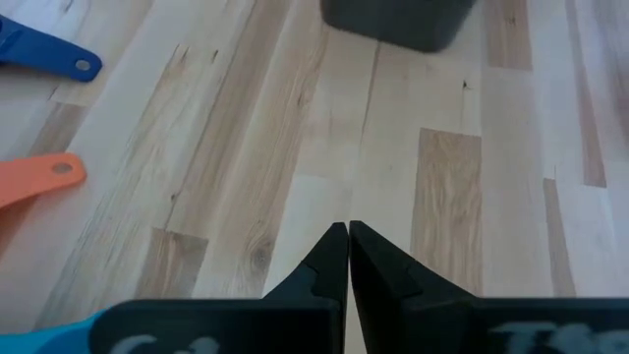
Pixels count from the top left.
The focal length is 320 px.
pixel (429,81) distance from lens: 26.4 centimetres.
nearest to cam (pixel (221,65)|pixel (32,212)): Pixel (32,212).
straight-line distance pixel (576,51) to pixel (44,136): 44.6 centimetres.
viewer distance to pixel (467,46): 27.8 centimetres.
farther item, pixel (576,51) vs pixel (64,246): Pixel (576,51).
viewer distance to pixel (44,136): 24.5 centimetres.
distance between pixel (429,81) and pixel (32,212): 31.4 centimetres.
